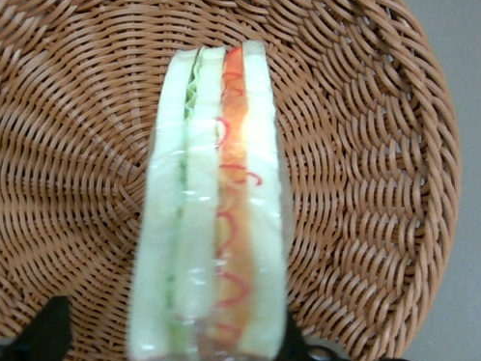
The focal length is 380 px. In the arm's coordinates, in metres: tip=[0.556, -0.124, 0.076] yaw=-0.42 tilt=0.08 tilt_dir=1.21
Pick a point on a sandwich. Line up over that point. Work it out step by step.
Sandwich: at (210, 221)
Where the gripper would land: (170, 306)
Error right in the picture ≈ 0.017 m
Error up in the picture ≈ 0.044 m
Picture right, in the arm's axes = (cos(yaw), sin(yaw)) = (cos(-0.42), sin(-0.42)) = (0.913, -0.408)
Picture up, in the arm's axes = (-sin(yaw), cos(yaw)) = (0.408, 0.913)
Move = error right × picture right + error up × picture up = 0.017 × (0.913, -0.408) + 0.044 × (0.408, 0.913) = (0.033, 0.033) m
Goal = tip + move = (0.556, -0.124) + (0.033, 0.033) = (0.589, -0.091) m
Length of the move = √(0.033² + 0.033²) = 0.047 m
Lined up before moving (within 0.02 m)? 0.047 ≥ 0.02, so no
